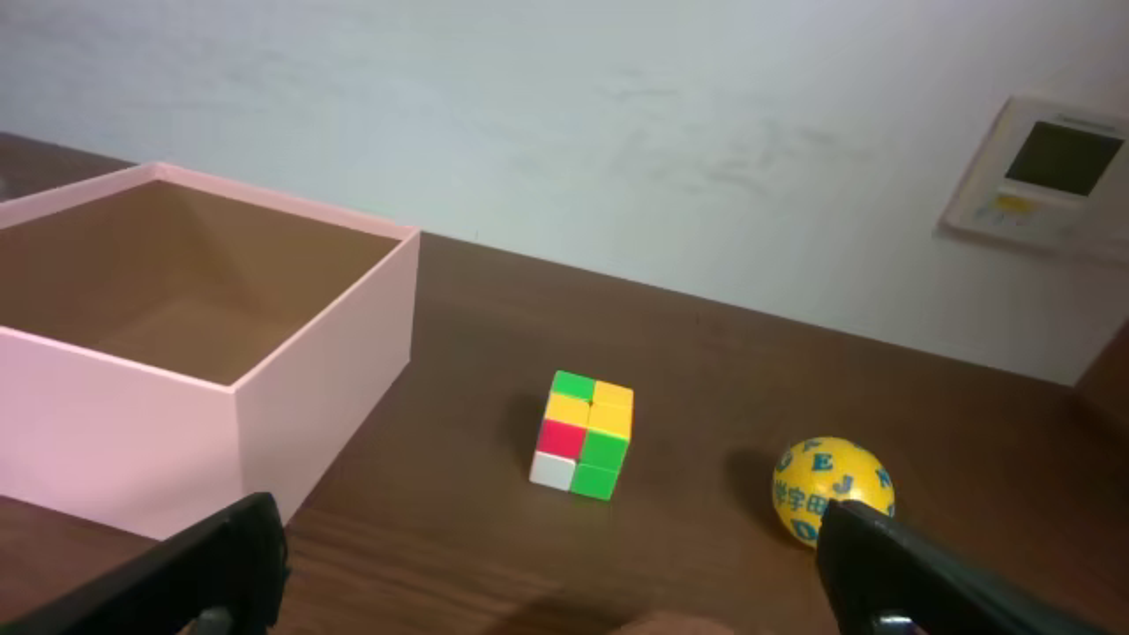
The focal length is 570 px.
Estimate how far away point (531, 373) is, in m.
0.438
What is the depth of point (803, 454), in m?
0.328
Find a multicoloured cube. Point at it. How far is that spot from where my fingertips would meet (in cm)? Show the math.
Where the fingertips would meet: pixel (558, 525), depth ~ 9.5 cm
Multicoloured cube: pixel (586, 424), depth ~ 31.8 cm
Forward = object depth - fingertip depth = 31.8 - 9.5 = 22.3 cm
Right of the fingertips ~ 1.5 cm
Down from the fingertips ~ 2.5 cm
Total distance = sqrt(forward**2 + right**2 + down**2) = sqrt(22.3**2 + 1.5**2 + 2.5**2) = 22.5 cm
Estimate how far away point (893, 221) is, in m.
0.568
